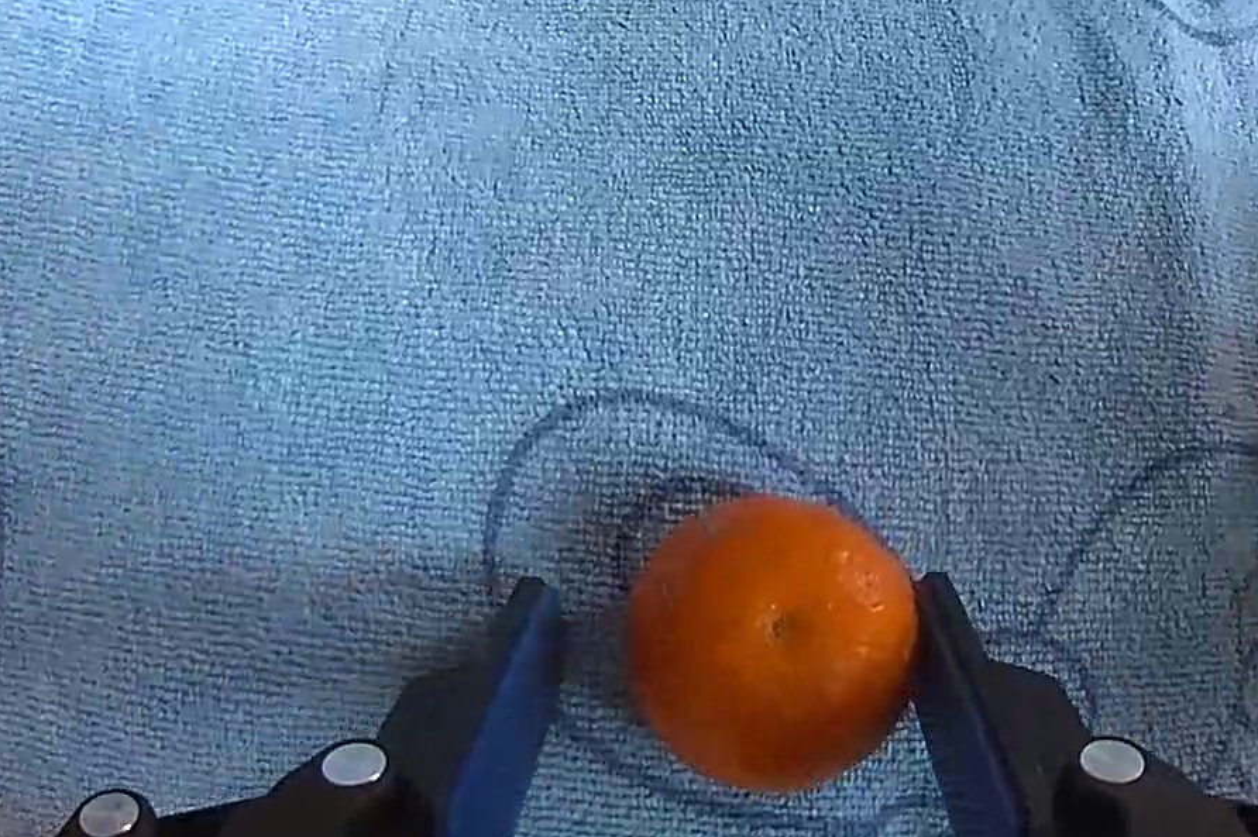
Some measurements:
Input: Teleop here, how wide is the orange fruit at (767, 612) so I can set the jaws? A rough figure will do. Write numbers in words.
Output: Thirty-seven millimetres.
Input: Guess how far the orange fruit at (767, 612) is from the lens. A rough figure will do. Write numbers in words.
Output: One hundred three millimetres.
